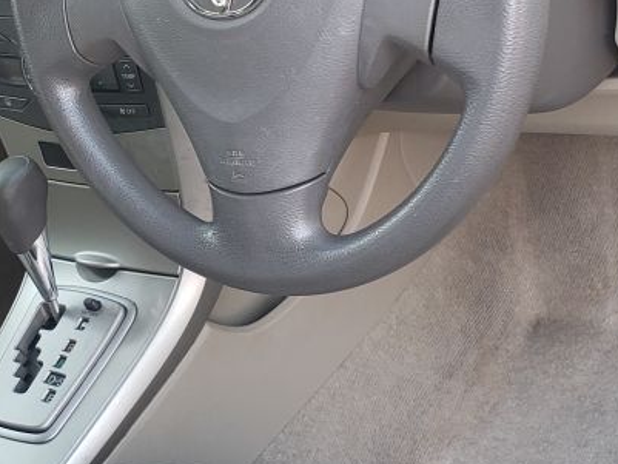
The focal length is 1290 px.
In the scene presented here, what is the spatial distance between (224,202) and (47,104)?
22 cm

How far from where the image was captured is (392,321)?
6.17 feet

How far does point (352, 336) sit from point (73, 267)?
16.9 inches

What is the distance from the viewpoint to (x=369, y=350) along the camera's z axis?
1.85 meters

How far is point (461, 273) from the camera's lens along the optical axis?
1.94 m

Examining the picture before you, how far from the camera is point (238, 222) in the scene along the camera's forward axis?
1018 mm

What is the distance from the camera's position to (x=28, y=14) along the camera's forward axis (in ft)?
3.71

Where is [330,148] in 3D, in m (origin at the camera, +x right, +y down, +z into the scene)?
(0.02, -0.06, 1.00)

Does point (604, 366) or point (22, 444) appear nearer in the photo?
point (22, 444)

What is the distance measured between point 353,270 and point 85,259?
66 centimetres

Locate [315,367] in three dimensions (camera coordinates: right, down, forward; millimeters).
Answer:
(7, 183, 1768)

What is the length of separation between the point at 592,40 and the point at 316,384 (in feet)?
2.26

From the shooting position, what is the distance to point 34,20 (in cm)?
113

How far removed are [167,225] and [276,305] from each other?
59 cm

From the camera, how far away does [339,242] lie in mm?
1001

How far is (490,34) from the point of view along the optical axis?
0.92 meters

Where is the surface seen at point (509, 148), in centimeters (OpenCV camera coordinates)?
(14, -6, 95)

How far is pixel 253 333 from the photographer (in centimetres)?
162

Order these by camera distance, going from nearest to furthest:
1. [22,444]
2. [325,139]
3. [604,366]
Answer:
1. [325,139]
2. [22,444]
3. [604,366]

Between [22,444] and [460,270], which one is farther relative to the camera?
[460,270]

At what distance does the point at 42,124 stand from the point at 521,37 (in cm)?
80

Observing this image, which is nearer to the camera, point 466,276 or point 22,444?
point 22,444

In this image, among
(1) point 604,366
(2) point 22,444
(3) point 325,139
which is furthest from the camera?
(1) point 604,366
